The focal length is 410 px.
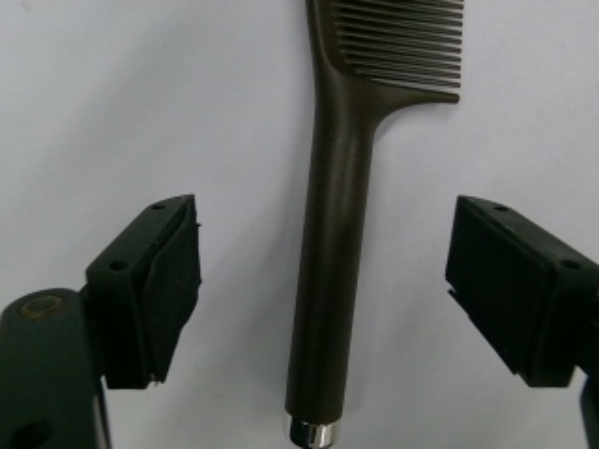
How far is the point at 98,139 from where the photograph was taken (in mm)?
132

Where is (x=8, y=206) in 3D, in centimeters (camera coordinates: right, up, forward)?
(-9.6, 0.6, 13.4)

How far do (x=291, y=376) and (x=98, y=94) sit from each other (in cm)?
10.9

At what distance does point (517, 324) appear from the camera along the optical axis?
80 millimetres

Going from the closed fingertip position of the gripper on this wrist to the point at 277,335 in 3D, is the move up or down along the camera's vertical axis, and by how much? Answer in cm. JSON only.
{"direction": "down", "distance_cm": 3.2}

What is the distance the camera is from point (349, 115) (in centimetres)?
12.1

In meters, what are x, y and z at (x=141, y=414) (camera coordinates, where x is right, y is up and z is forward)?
(-0.057, -0.068, 0.145)

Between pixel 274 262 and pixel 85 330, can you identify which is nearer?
pixel 85 330

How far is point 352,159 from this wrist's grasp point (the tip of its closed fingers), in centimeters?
2.9

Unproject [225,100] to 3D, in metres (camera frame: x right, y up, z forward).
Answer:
(-0.024, 0.040, 0.132)

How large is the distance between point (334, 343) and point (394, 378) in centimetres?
3.8

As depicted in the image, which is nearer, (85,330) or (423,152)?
(85,330)

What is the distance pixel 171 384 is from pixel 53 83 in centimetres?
10.8

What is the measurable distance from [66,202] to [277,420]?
0.10 m

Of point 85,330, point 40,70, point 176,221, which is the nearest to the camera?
point 85,330

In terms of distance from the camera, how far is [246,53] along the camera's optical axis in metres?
0.13

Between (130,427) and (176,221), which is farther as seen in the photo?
(130,427)

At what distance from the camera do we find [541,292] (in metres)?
0.07

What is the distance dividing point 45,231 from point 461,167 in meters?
0.14

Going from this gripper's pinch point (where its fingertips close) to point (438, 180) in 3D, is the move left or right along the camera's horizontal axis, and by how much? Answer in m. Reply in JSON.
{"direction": "right", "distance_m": 0.038}

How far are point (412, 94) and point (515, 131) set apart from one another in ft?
0.13

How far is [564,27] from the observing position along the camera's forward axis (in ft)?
0.43

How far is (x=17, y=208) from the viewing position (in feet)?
0.44

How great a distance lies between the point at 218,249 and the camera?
0.453ft

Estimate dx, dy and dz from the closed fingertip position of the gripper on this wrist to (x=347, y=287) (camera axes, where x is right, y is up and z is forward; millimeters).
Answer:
(5, -12, 11)

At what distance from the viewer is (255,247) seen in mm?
139

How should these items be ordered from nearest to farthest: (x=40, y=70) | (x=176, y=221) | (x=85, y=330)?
(x=85, y=330) < (x=176, y=221) < (x=40, y=70)
